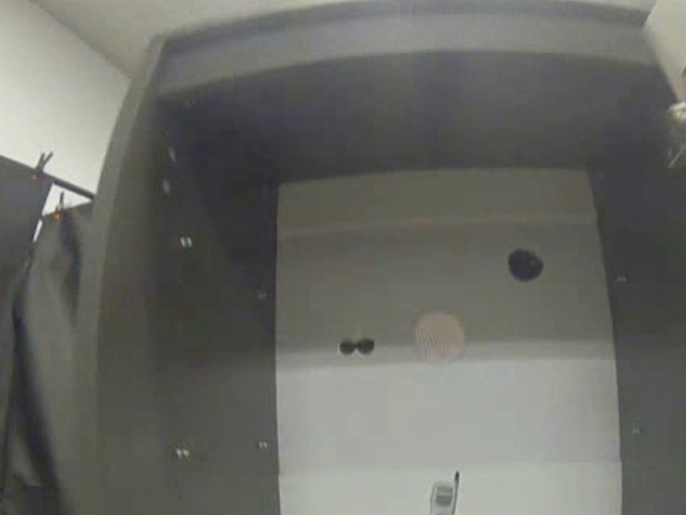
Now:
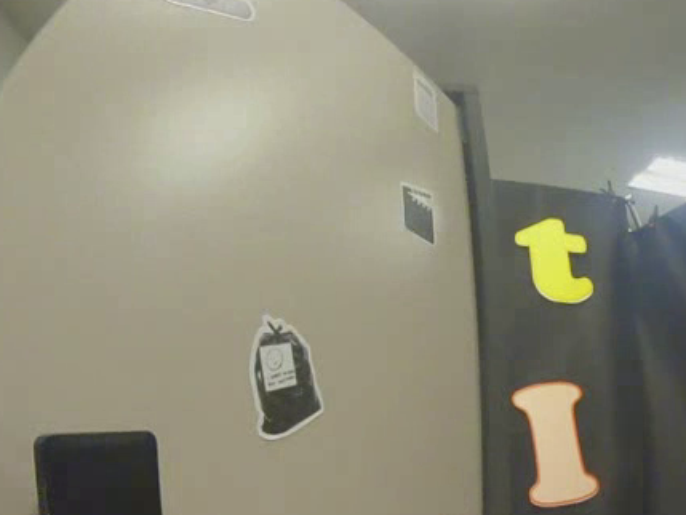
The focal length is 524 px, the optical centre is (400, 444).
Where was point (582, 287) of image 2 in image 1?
out of view
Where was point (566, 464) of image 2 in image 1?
hidden
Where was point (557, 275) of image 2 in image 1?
hidden
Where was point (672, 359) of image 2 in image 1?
out of view
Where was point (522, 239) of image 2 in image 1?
hidden
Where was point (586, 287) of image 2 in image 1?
out of view
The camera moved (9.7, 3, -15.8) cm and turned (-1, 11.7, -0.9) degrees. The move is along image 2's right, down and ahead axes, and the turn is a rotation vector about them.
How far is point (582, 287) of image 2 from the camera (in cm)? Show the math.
Same point in image 1: out of view, so can't triangulate
Depth ≈ 121.1 cm
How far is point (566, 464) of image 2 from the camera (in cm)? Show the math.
Same point in image 1: hidden, so can't triangulate
Depth ≈ 114.6 cm
